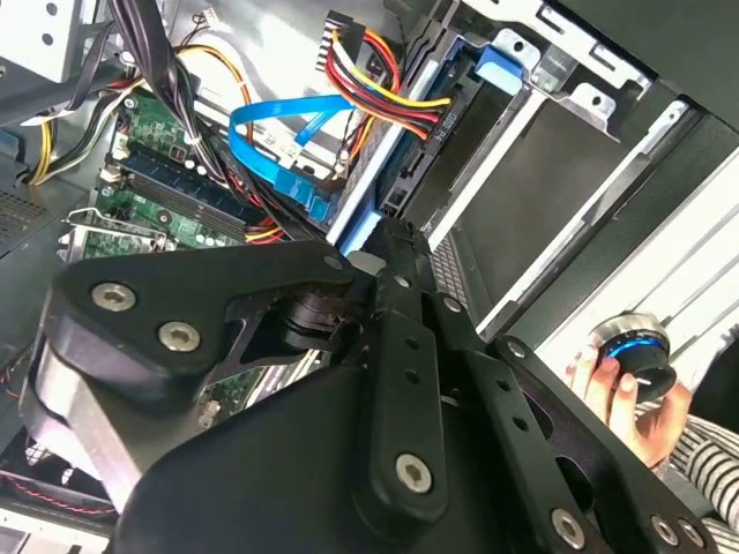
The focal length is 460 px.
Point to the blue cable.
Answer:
(269, 110)

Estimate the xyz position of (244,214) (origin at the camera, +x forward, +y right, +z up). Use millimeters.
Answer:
(321, -86, 43)

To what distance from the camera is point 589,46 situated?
5.71 inches

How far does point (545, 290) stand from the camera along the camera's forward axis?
190 millimetres

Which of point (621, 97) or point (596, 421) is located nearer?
point (596, 421)

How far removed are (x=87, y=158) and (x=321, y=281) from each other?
312 mm

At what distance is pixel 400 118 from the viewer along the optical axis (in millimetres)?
171

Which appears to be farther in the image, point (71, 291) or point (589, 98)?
point (589, 98)

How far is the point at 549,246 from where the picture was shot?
18.7cm

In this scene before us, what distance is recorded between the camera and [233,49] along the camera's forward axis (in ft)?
0.980

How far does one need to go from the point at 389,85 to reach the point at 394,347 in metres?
0.176

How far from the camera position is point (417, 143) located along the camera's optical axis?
181 mm

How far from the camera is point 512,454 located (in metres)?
0.075

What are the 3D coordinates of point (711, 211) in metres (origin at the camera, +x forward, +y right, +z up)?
(0.360, 0.274, 0.050)

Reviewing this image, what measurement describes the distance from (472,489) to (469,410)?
0.019m

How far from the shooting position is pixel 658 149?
162 millimetres

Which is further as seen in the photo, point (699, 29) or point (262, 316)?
point (699, 29)

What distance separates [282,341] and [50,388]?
0.047m
